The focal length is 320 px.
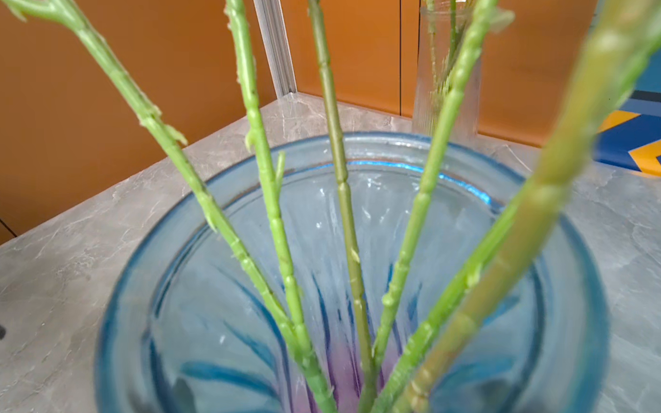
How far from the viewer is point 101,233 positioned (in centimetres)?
48.3

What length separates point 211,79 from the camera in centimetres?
72.9

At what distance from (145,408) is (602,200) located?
480 mm

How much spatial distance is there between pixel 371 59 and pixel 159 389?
67.7 centimetres

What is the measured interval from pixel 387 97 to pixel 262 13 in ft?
1.139

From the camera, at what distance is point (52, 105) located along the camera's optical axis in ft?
1.810

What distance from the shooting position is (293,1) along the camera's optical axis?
72.3 cm

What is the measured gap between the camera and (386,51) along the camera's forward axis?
622 millimetres

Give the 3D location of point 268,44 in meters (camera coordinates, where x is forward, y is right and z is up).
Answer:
(0.791, -0.149, 0.362)

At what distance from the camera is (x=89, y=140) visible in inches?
23.68

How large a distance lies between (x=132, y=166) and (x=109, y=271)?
31.7 cm

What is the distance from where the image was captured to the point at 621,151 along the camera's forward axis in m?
0.442

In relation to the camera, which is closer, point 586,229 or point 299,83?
point 586,229

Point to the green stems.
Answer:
(346, 222)

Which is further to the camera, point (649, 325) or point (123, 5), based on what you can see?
point (123, 5)

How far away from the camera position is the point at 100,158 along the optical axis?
2.046ft

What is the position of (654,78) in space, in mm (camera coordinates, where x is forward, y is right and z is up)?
(388, 384, 141)

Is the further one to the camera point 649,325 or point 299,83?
point 299,83
